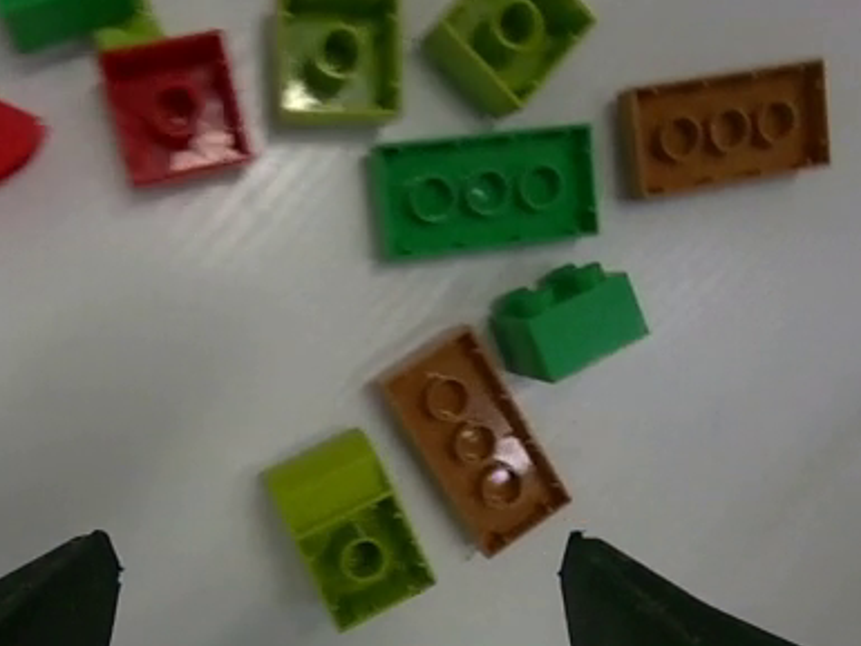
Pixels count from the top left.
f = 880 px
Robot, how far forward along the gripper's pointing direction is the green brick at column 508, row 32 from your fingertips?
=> Around 0.157 m
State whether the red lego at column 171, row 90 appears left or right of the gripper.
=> Left
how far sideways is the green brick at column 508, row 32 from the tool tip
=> 0.044 m right
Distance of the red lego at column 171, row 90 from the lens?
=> Around 0.215 m
